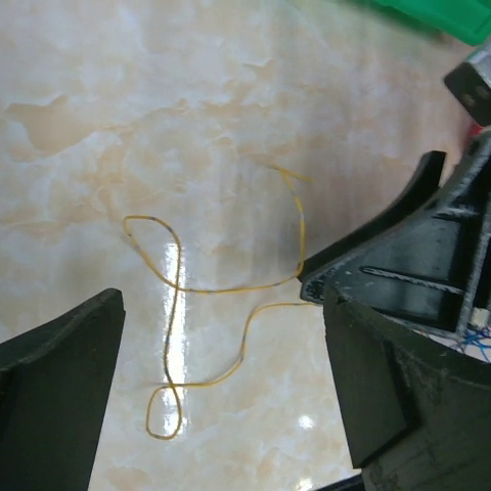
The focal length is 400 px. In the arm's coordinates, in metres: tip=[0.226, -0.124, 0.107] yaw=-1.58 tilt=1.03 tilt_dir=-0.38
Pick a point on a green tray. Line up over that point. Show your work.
Green tray: at (470, 20)
Where the gripper would land: (138, 287)
Gap right in the picture ≈ 0.276 m
Gap up in the picture ≈ 0.222 m
Picture right, in the arm's axes = (cos(yaw), sin(yaw)) = (cos(-1.58), sin(-1.58)) = (-0.009, -1.000)
Picture up, in the arm's axes = (-sin(yaw), cos(yaw)) = (1.000, -0.009)
Move = gap right × picture right + gap up × picture up = 0.276 × (-0.009, -1.000) + 0.222 × (1.000, -0.009) = (0.220, -0.278) m
Target = tip + move = (0.226, -0.124) + (0.220, -0.278) = (0.446, -0.402) m
Distance to move = √(0.220² + (-0.278)²) = 0.355 m
Already lined up (within 0.02 m)? 0.355 ≥ 0.02, so no
